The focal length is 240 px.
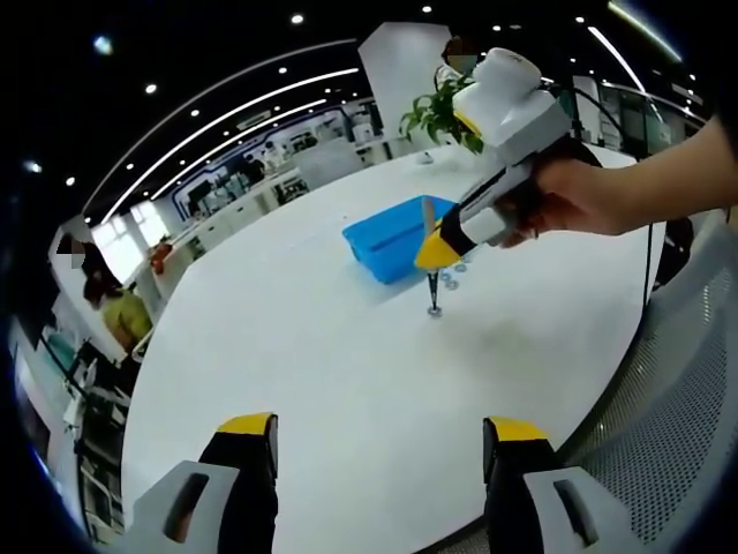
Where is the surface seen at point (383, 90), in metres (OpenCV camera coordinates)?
(0.012, -2.864, 2.423)

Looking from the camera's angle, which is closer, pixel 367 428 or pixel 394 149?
pixel 367 428

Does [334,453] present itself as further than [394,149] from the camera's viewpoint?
No

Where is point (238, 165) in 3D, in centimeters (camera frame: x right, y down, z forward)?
(-293.7, -272.3, 375.5)

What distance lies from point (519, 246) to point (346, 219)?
395 millimetres

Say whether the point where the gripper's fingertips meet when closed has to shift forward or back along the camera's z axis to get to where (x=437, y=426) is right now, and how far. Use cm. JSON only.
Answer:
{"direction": "forward", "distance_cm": 5.5}

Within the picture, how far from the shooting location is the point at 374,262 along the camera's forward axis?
298 millimetres

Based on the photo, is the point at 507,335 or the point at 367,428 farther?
the point at 507,335

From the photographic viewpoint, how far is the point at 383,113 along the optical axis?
2.691 m

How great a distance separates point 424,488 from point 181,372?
1.400 ft

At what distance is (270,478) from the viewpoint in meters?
0.069

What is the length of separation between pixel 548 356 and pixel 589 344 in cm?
5.1

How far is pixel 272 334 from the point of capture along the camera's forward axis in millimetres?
313

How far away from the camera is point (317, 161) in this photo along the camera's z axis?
1.483 metres

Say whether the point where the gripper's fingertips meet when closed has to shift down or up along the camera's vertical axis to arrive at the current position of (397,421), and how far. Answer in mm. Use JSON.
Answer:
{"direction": "down", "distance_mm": 42}

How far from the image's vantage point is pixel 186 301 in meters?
0.543

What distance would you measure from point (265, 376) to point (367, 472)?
6.67 inches

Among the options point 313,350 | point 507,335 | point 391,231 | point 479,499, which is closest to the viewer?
point 479,499

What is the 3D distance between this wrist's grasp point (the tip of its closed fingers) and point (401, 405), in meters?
0.085

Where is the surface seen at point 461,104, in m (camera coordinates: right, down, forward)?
(0.051, -0.126, 0.114)

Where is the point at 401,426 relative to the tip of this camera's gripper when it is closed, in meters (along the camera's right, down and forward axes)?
(0.012, 0.045, 0.063)

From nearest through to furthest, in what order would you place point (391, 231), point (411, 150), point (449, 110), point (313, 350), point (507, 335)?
point (507, 335)
point (313, 350)
point (391, 231)
point (449, 110)
point (411, 150)

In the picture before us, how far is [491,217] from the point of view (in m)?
0.147

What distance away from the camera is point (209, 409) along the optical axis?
23.7 centimetres

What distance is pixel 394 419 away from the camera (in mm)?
185

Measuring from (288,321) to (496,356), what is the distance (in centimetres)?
26.7
